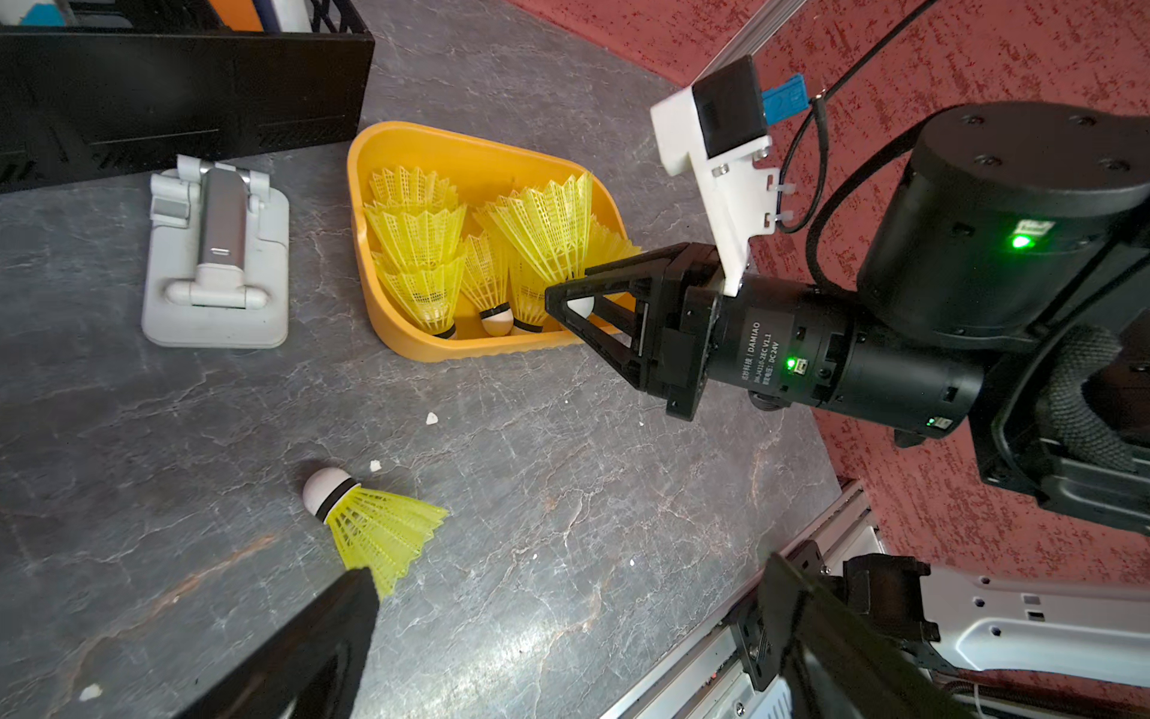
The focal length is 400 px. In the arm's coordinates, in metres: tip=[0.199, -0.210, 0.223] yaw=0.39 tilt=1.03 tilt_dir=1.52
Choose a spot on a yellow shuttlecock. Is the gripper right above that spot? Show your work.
Yellow shuttlecock: pixel (381, 525)
Going straight down, the gripper lands at: (388, 565)
Error right in the picture ≈ -0.009 m
Error up in the picture ≈ 0.019 m
Picture right, in the arm's axes = (cos(yaw), sin(yaw)) = (cos(0.39), sin(0.39)) = (0.925, 0.380)
Picture up, in the arm's axes = (-sin(yaw), cos(yaw)) = (-0.380, 0.925)
Move = error right × picture right + error up × picture up = -0.009 × (0.925, 0.380) + 0.019 × (-0.380, 0.925) = (-0.016, 0.014) m
New position = tip + move = (0.199, -0.210) + (-0.016, 0.014) = (0.183, -0.196) m
Length of the move = √((-0.016)² + 0.014²) = 0.021 m
Lined up (within 0.02 m)? 0.021 ≥ 0.02, so no
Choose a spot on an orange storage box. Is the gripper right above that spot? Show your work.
Orange storage box: pixel (485, 168)
Going straight down, the gripper lands at: (388, 565)
Error right in the picture ≈ 0.027 m
Error up in the picture ≈ 0.289 m
Picture right, in the arm's axes = (cos(yaw), sin(yaw)) = (cos(0.39), sin(0.39)) = (0.925, 0.380)
Picture up, in the arm's axes = (-sin(yaw), cos(yaw)) = (-0.380, 0.925)
Move = error right × picture right + error up × picture up = 0.027 × (0.925, 0.380) + 0.289 × (-0.380, 0.925) = (-0.085, 0.278) m
New position = tip + move = (0.199, -0.210) + (-0.085, 0.278) = (0.114, 0.068) m
Length of the move = √((-0.085)² + 0.278²) = 0.291 m
Lined up (within 0.02 m)? 0.291 ≥ 0.02, so no
